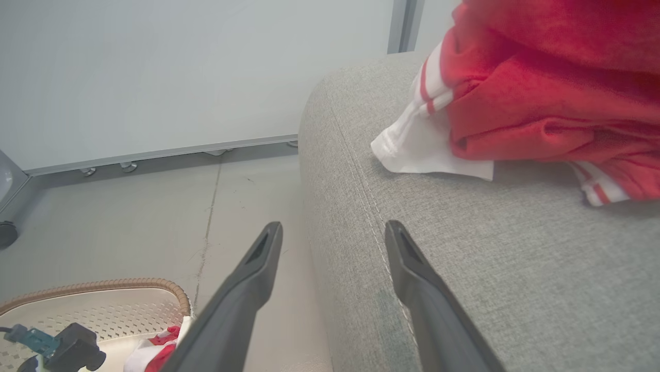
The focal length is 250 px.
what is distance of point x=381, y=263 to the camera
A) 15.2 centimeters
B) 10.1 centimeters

A

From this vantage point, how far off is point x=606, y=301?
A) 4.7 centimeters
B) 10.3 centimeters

B

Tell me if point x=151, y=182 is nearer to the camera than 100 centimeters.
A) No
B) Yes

B

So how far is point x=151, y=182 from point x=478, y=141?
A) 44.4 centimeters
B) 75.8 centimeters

B

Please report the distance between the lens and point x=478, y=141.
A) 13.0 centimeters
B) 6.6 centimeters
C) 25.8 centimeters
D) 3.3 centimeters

A

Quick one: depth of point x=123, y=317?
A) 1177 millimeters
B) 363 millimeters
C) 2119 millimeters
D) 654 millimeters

B

